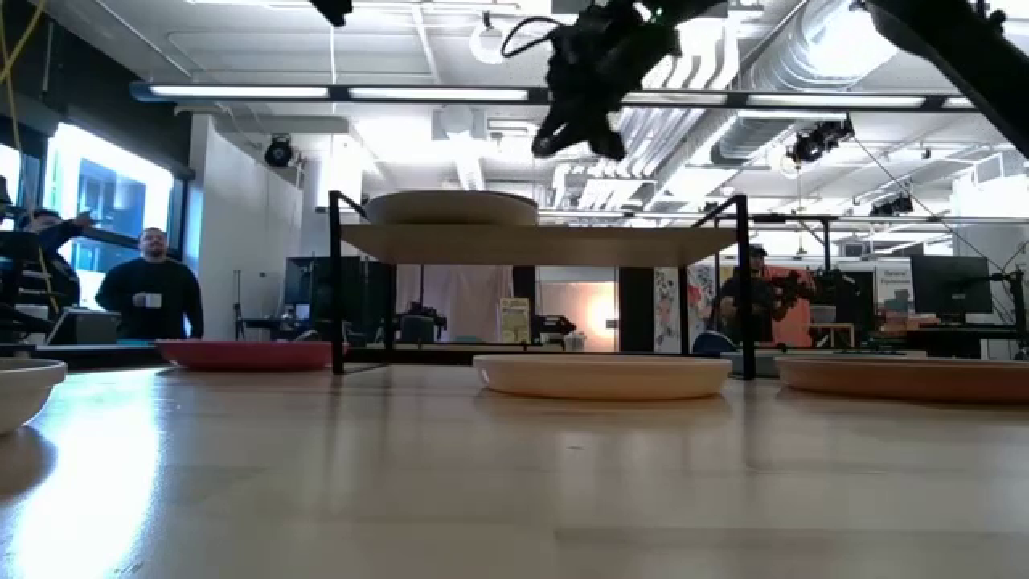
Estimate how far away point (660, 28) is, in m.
0.639
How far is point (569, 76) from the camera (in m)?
0.606
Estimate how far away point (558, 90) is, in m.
0.625
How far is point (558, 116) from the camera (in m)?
0.612
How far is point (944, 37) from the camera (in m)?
0.451
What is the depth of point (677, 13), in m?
0.642
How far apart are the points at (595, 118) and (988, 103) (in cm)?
36.8
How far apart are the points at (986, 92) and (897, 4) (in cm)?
10.7
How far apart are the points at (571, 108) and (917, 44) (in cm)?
32.6
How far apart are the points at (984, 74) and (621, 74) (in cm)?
33.3
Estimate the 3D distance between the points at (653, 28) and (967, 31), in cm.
30.6
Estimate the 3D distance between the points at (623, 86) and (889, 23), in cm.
26.1
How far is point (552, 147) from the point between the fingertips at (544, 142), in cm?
1.2
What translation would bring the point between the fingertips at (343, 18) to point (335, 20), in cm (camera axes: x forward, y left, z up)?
0.8, 1.0, 0.2
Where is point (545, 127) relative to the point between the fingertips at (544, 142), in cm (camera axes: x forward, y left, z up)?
-1.0, -0.1, 1.4
